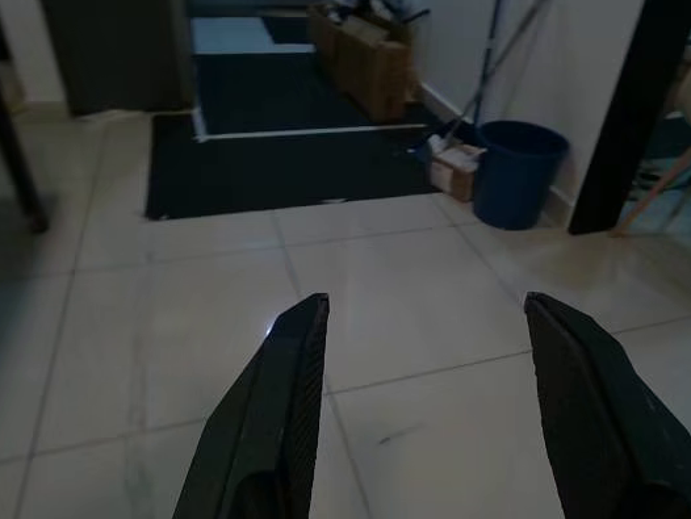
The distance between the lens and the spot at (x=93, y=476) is 93.0 cm.
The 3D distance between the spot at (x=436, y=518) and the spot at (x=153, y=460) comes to 49.4 cm.
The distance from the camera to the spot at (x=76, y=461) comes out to 95.1 cm.
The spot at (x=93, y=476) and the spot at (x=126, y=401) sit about 15.2 cm from each other.
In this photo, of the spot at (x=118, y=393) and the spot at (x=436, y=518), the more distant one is the spot at (x=118, y=393).
